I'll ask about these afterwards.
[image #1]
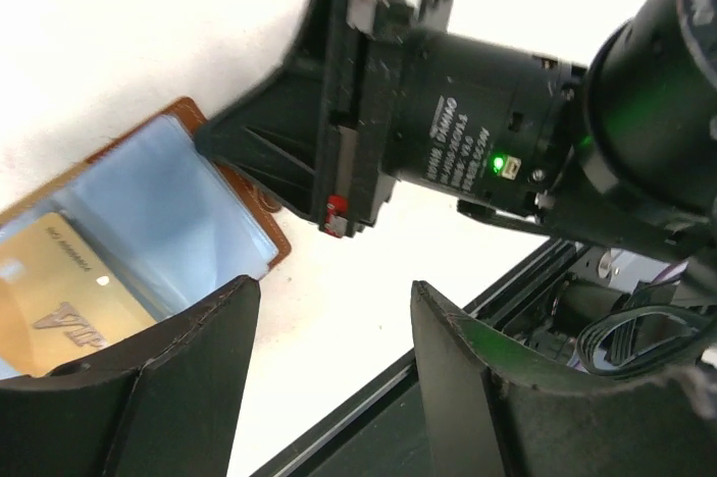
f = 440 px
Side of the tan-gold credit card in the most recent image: left.
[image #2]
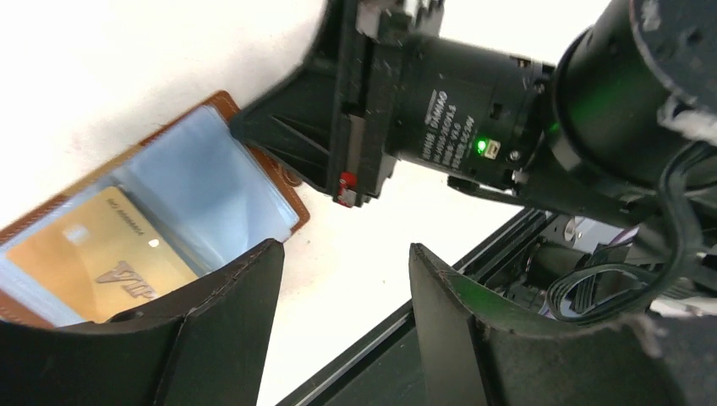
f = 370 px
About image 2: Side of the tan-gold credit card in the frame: left.
